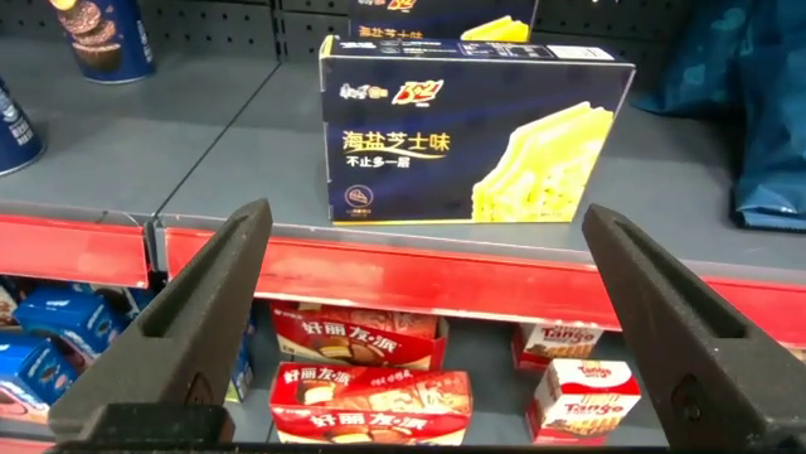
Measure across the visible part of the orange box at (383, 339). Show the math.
Actual span ≈ 22.0 cm
Edge pixels: (275, 329), (445, 345)
Apparent span = √((445 − 275)² + (345 − 329)²) = 171 px
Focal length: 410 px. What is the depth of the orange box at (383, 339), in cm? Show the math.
Depth = focal length × actual span / apparent span = 410 × 22.0 / 171 = 52.7 cm
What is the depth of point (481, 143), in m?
0.22
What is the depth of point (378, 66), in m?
0.19
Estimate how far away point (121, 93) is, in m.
0.39
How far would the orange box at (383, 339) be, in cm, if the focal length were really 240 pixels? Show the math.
Depth = focal length × actual span / apparent span = 240 × 22.0 / 171 = 30.9 cm
